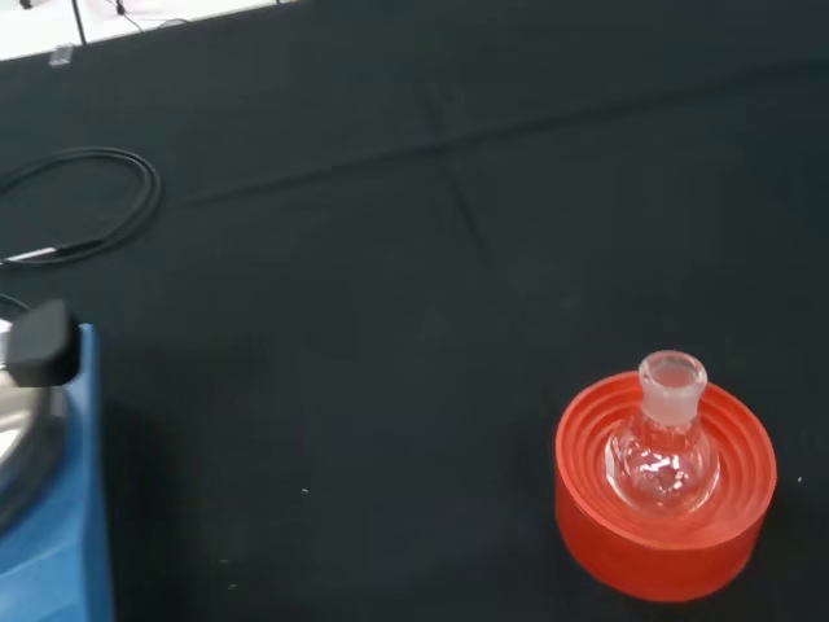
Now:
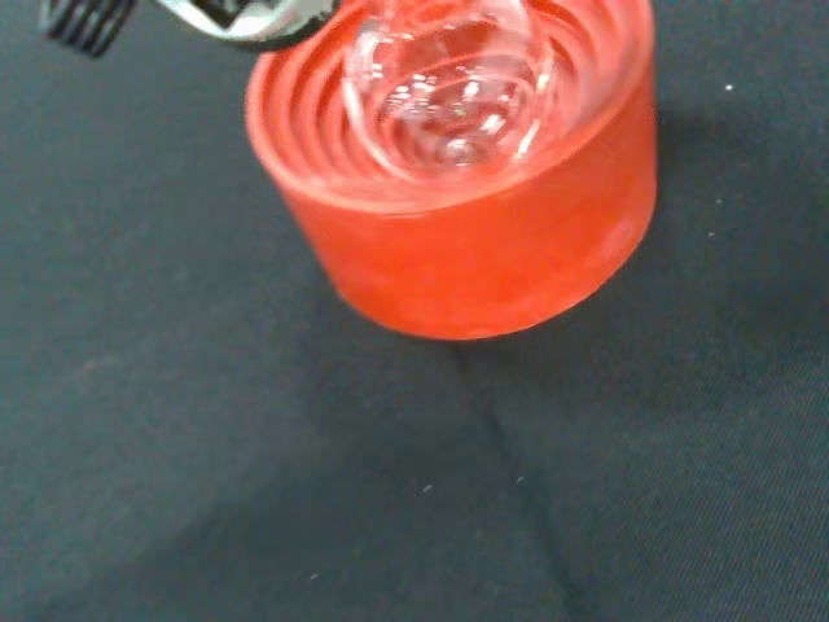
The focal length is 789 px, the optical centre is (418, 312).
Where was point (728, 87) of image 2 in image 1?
[799, 478]
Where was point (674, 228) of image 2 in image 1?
[765, 561]
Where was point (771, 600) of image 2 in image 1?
out of view
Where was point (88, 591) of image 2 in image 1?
out of view
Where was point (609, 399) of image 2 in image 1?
out of view
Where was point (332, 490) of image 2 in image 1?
out of view
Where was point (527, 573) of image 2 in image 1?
out of view
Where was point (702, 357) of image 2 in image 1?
out of view
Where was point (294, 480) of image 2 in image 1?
out of view
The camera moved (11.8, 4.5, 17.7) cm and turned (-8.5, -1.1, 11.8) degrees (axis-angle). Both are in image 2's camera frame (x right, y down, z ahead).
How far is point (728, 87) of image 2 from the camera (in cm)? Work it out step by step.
In image 1: (799, 478)
Lens distortion: small
With the camera's turn undone = (799, 478) rotated by (8.5, 1.1, -11.8) degrees = (827, 278)
Shift in y = 278 - 87 = 191 px
Pixels from centre = 278 - 312 = -34 px
Depth = (focal length × move down - pixels from centre × move ahead) / shift = (789 × 4.5 - (-34) × 17.7) / 191 = (3550.5 - (-601.8)) / 191 = 4152.3 / 191 = 21.7 cm
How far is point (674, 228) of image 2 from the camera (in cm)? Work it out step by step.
In image 1: (765, 561)
Lens distortion: small
With the camera's turn undone = (765, 561) rotated by (8.5, 1.1, -11.8) degrees = (804, 364)
Shift in y = 364 - 228 = 136 px
Pixels from centre = 364 - 312 = 52 px
Depth = (focal length × move down - pixels from centre × move ahead) / shift = (789 × 4.5 - 52 × 17.7) / 136 = (3550.5 - 920.4) / 136 = 2630.1 / 136 = 19.3 cm
